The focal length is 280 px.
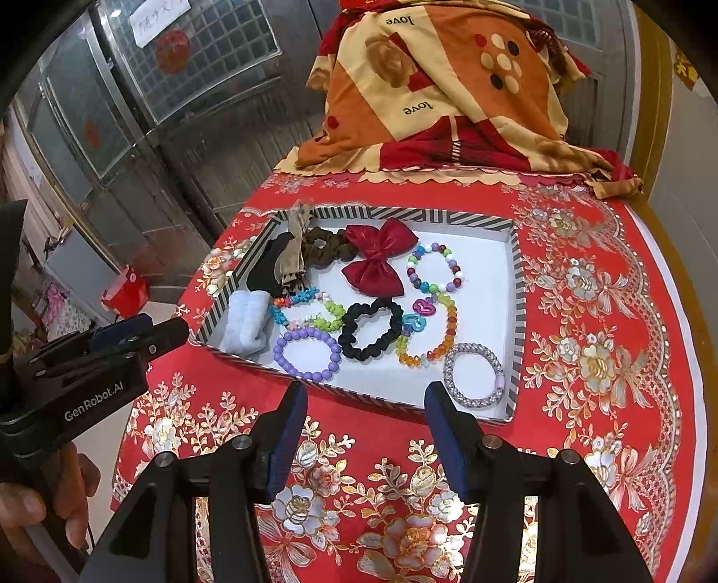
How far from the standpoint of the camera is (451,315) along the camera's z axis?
26.0cm

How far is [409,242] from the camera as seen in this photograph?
0.319m

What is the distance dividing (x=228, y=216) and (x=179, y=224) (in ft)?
0.933

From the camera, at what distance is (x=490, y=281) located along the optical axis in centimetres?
27.5

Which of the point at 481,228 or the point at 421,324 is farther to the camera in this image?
the point at 481,228

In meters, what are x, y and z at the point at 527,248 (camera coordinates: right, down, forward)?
(0.207, -0.087, 0.294)

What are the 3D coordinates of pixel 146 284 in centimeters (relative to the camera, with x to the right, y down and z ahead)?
(-190.2, -30.0, 189.4)

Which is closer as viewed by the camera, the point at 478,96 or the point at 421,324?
the point at 421,324

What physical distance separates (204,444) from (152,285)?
239.7cm

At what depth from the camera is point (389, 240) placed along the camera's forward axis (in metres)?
0.318

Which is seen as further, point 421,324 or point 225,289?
point 225,289

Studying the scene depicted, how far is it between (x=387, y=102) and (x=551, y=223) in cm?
39.3

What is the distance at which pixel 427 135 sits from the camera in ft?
1.437

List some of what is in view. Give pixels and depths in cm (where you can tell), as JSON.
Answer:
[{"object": "white fluffy band", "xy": [245, 325]}, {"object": "red bow", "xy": [375, 258], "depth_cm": 30.3}, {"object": "black scrunchie", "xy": [370, 330], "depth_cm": 27.7}, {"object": "silver bracelet", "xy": [474, 375]}, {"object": "purple bead bracelet", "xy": [308, 354]}, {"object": "striped-rim white tray", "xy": [518, 314], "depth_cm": 22.1}]

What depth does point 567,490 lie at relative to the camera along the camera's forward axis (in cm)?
4.6

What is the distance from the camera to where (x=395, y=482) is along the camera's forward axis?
0.197 m

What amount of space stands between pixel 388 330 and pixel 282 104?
780mm

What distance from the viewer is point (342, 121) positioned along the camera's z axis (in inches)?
18.28
